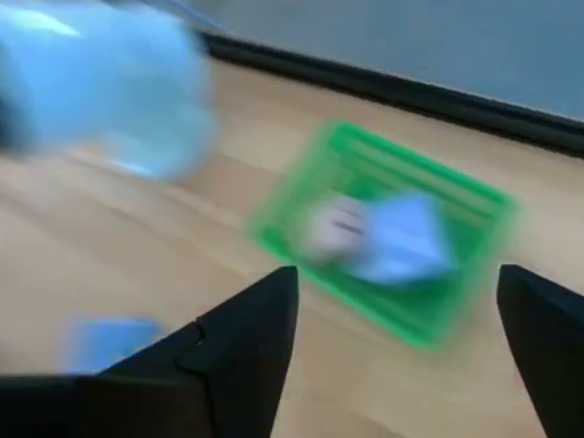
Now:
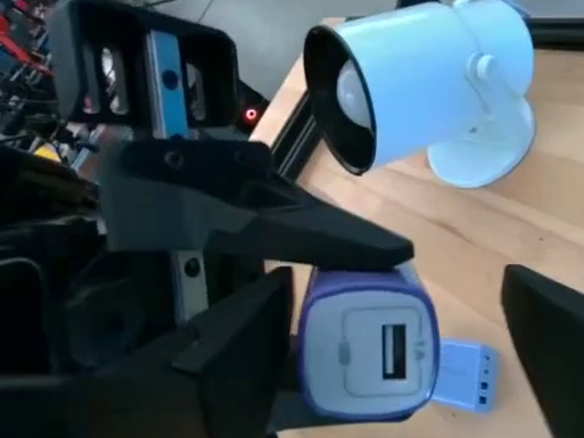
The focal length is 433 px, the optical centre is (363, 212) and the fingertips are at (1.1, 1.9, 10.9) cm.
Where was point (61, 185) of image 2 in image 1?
out of view
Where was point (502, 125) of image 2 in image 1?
[174, 124]
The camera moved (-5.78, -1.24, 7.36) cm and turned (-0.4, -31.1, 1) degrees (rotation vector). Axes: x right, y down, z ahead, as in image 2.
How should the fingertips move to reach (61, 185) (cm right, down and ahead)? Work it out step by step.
Same point in image 1: out of view, so can't triangulate
Depth by eye ≈ 23.4 cm
Right of the camera ≈ -16.5 cm
Down from the camera ≈ -1.5 cm
From the fingertips = (right, down, depth) - fingertips = (-16.5, -1.5, 23.4) - (1.1, 1.9, 10.9) = (-17.6, -3.4, 12.5) cm
Between the fingers? no
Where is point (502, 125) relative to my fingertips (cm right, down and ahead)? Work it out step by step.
Same point in image 1: (174, 124)
Lens distortion: small
Corrected for the turn = (174, 124) rotated by (0.4, 31.1, -1) degrees = (419, 129)
Parallax in x = 419 - 502 = -83 px
Pixels from centre = 419 - 363 = 56 px
Depth = (focal length × move right - pixels from centre × move ahead) / parallax = (433 × (-5.78) - 56 × 7.36) / (-83) = (-2502.74 - 412.16) / (-83) = -2914.9 / (-83) = 35.1 cm
Right of the camera = (x - centre x) × depth / focal length = (502 - 363) × 35.1 / 433 = 11.3 cm
Down from the camera = (y - centre y) × depth / focal length = (125 - 212) × 35.1 / 433 = -7.1 cm
From the fingertips = (right, down, depth) - fingertips = (11.3, -7.1, 35.1) - (1.1, 1.9, 10.9) = (10.2, -9.0, 24.2) cm
Between the fingers? no
